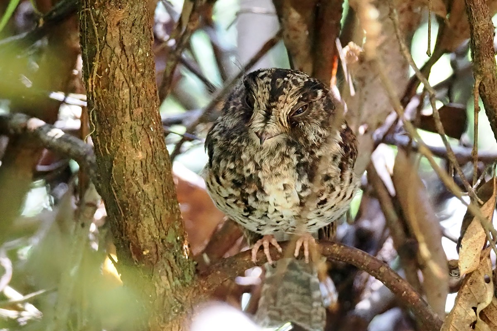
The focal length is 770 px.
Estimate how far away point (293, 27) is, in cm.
61.4
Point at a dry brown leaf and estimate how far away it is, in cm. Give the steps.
Pixel: (423, 230)
Endpoints: (399, 148), (444, 313)
Apparent span = sqrt((444 - 399)**2 + (313 - 148)**2) = 171 px
Physical span ~ 13.7 cm
Depth = focal length * physical span / apparent span = 770 * 13.7 / 171 = 61.7 cm
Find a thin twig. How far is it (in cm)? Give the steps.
Pixel: (226, 89)
Endpoints: (171, 160), (281, 30)
Apparent span = sqrt((281 - 171)**2 + (160 - 30)**2) = 170 px
Physical span ~ 13.8 cm
Depth = focal length * physical span / apparent span = 770 * 13.8 / 170 = 62.5 cm
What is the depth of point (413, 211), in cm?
61.6
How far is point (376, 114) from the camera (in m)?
0.61
